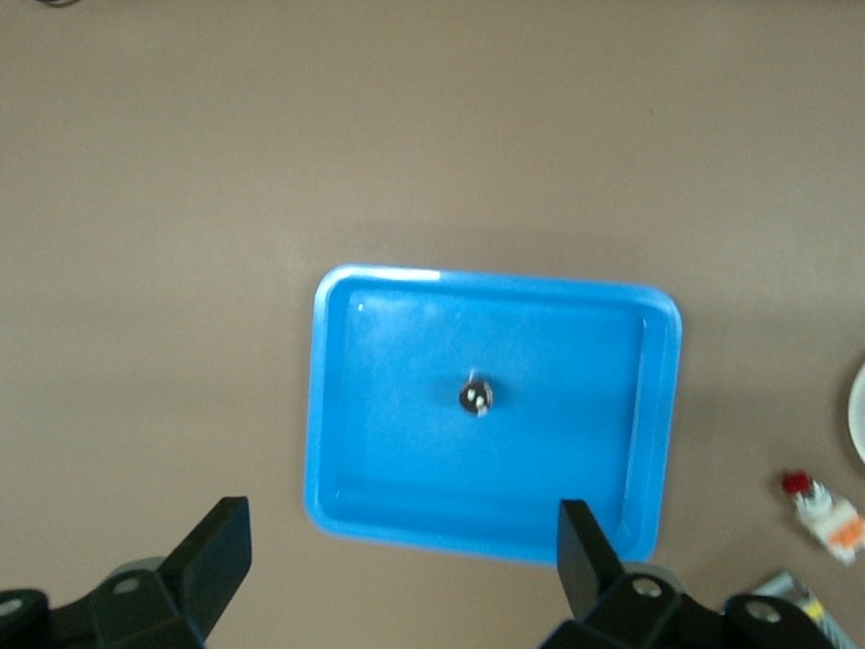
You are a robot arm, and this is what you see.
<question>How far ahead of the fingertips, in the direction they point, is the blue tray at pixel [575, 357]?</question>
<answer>33.4 cm</answer>
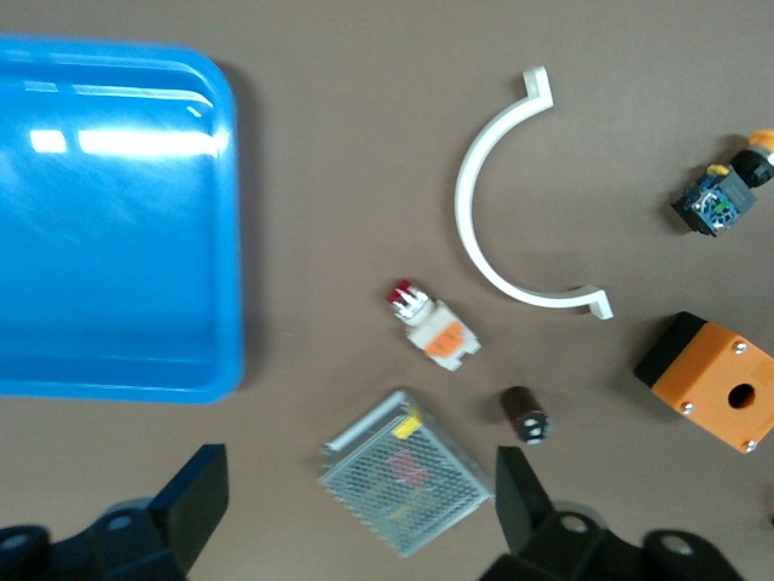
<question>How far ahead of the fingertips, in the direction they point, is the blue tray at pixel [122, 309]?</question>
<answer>22.4 cm</answer>
